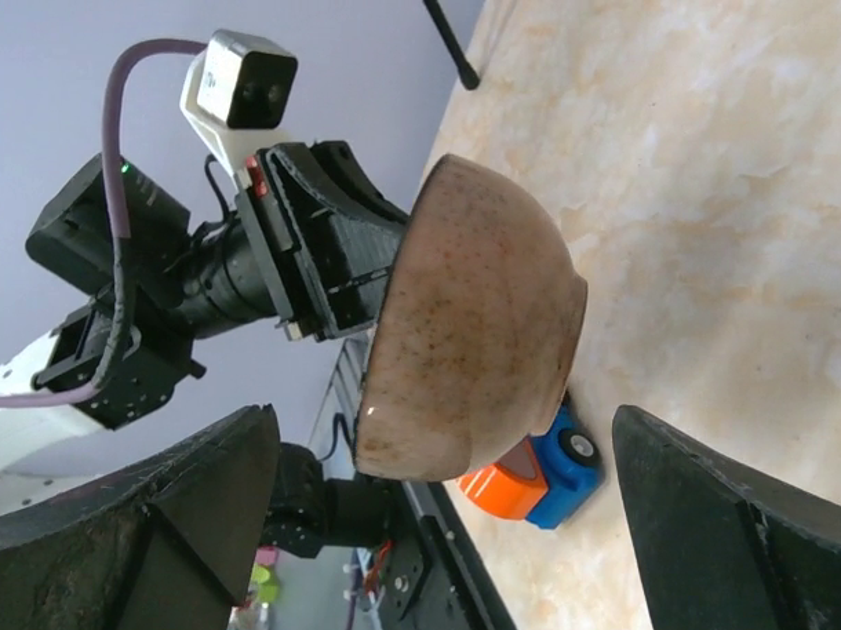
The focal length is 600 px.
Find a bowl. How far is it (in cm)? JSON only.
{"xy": [479, 330], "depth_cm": 18.8}
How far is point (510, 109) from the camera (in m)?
0.540
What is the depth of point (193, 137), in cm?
65.1
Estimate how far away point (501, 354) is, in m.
0.191
